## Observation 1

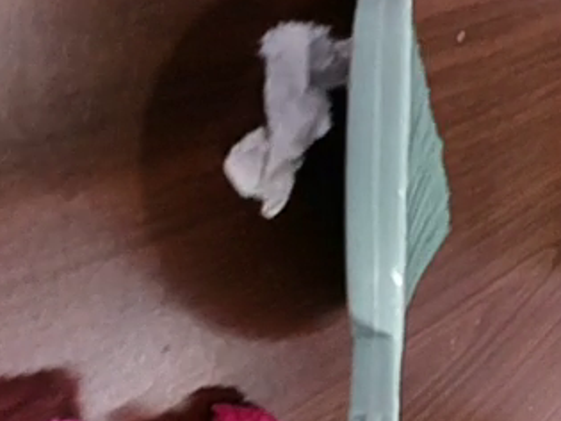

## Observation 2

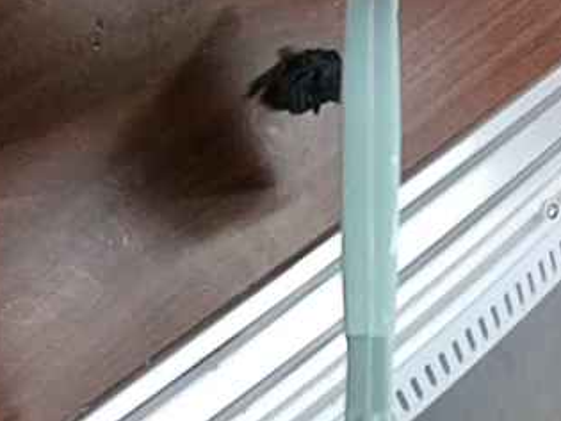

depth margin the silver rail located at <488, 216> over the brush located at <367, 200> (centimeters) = 22
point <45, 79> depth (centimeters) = 21
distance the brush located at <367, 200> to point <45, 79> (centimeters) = 16
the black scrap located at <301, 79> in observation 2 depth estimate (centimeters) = 25
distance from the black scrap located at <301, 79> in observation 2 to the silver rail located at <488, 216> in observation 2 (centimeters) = 14
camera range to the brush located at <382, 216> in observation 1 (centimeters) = 10
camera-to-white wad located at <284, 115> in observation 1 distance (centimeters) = 15
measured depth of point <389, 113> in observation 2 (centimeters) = 10
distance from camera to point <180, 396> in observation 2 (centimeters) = 26
